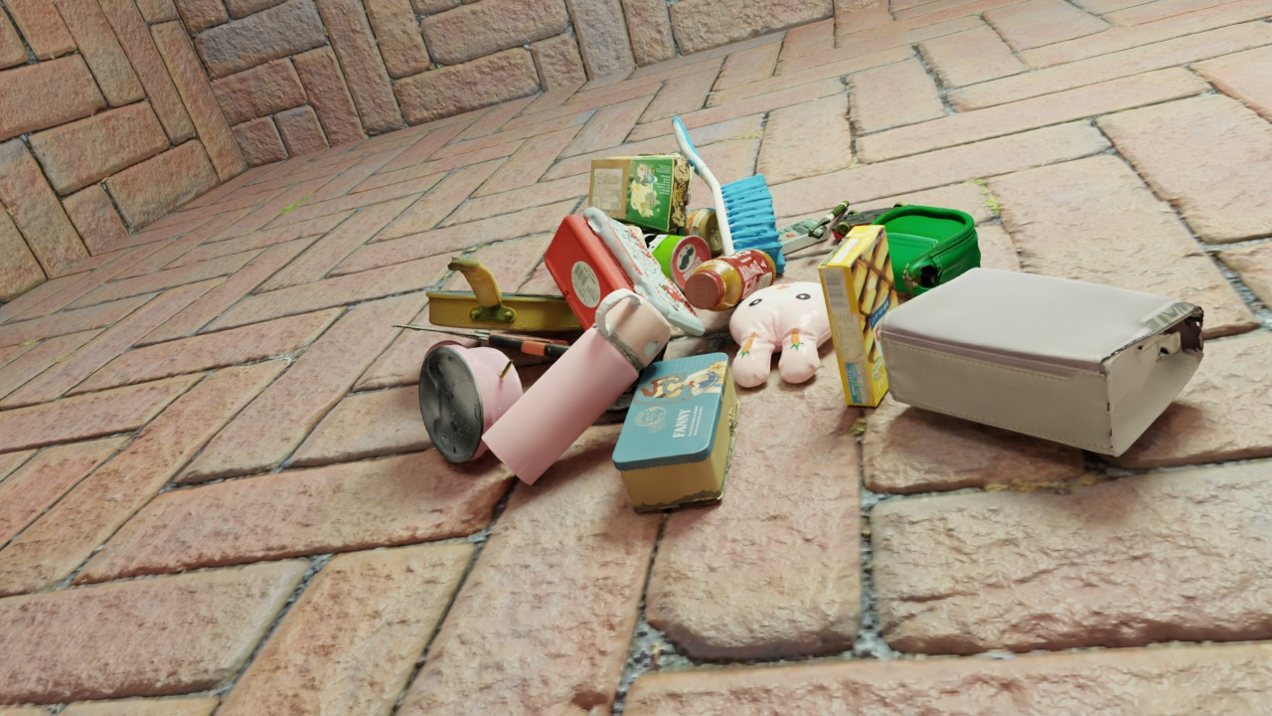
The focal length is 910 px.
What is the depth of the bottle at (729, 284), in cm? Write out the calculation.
Opposite edges: (689, 303), (769, 256)
Actual span across the view ≈ 10.3 cm
Apparent span = √((769 - 689)² + (303 - 256)²) = 93 px
Depth = focal length × actual span / apparent span = 910 × 10.3 / 93 = 100.8 cm
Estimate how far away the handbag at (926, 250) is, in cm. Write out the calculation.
Opposite edges: (889, 255), (975, 225)
Actual span across the view ≈ 9.8 cm
Apparent span = √((975 - 889)² + (255 - 225)²) = 91 px
Depth = focal length × actual span / apparent span = 910 × 9.8 / 91 = 98.0 cm
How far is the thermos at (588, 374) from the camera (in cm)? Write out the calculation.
Opposite edges: (651, 304), (506, 467)
Actual span across the view ≈ 20.2 cm
Apparent span = √((651 - 506)² + (467 - 304)²) = 218 px
Depth = focal length × actual span / apparent span = 910 × 20.2 / 218 = 84.3 cm
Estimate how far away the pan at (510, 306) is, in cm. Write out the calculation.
Opposite edges: (426, 295), (569, 305)
Actual span across the view ≈ 16.2 cm
Apparent span = √((569 - 426)² + (305 - 295)²) = 143 px
Depth = focal length × actual span / apparent span = 910 × 16.2 / 143 = 103.1 cm
